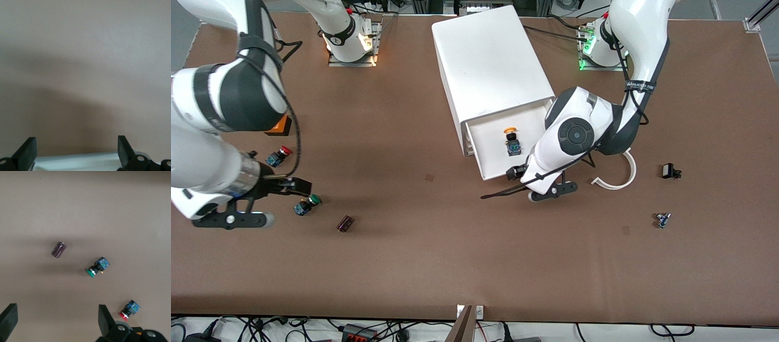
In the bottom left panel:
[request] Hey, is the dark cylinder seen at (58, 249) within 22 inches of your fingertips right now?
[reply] Yes.
